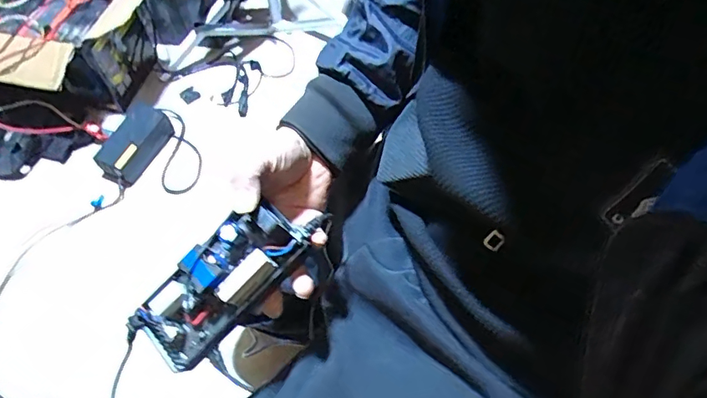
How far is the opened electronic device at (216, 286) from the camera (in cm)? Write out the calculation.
Edge pixels: (173, 370), (330, 214)
Physical size ≈ 18.6 cm
Apparent size = √((330 − 173)² + (370 − 214)²) = 221 px
Focal length ≈ 500 px
Distance from the camera = focal length × physical size / apparent size = 500 × 18.6 / 221 = 42.1 cm
